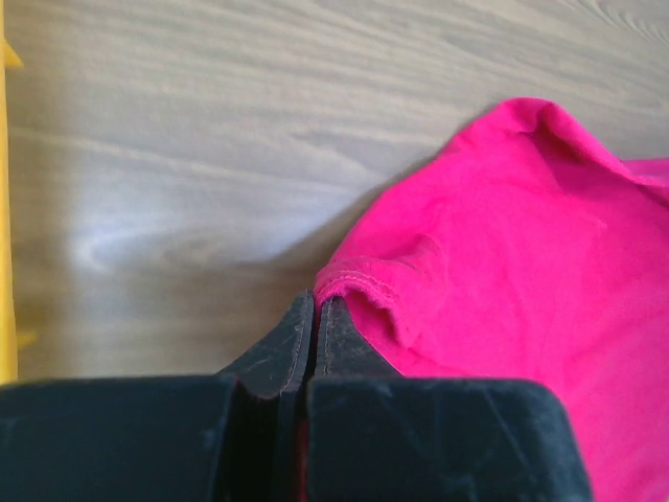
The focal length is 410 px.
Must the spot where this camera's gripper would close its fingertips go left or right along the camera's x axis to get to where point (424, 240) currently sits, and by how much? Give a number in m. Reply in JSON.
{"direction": "right", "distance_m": 0.067}

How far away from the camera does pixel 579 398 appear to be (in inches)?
14.25

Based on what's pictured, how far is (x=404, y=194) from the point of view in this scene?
270 millimetres

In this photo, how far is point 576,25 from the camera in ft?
1.16

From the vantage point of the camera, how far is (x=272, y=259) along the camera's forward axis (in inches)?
9.51

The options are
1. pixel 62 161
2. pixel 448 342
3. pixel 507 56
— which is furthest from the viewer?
pixel 507 56

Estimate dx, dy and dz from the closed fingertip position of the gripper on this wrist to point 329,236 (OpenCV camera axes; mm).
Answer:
(1, -29, 107)

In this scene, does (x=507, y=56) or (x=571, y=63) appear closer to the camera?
(x=507, y=56)

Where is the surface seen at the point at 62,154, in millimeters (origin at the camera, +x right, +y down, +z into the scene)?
(-136, -51, 200)

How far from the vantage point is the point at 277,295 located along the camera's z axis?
242 millimetres

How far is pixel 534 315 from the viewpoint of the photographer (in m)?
0.34

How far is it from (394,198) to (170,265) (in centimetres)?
14.2

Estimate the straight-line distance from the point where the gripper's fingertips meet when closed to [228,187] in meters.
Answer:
0.11

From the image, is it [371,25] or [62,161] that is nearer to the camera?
[62,161]

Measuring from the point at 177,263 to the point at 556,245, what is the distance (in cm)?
30.9

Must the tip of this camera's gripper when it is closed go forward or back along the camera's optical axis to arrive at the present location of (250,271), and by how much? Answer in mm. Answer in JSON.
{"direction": "forward", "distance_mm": 87}

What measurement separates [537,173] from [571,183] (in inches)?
1.56

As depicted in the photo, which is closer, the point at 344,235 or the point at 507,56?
the point at 344,235

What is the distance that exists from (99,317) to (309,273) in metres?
0.12

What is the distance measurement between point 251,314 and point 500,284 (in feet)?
0.65

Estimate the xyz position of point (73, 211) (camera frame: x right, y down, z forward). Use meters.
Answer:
(-0.131, -0.022, 0.201)

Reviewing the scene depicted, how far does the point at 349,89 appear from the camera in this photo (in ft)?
0.87

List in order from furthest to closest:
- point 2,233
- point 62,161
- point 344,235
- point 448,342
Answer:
point 448,342 → point 344,235 → point 62,161 → point 2,233

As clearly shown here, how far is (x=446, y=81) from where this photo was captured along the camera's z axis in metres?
0.29

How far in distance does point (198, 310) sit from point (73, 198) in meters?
0.08

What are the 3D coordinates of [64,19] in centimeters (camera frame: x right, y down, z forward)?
(-13.6, -11.8, 20.1)

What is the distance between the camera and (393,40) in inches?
10.94
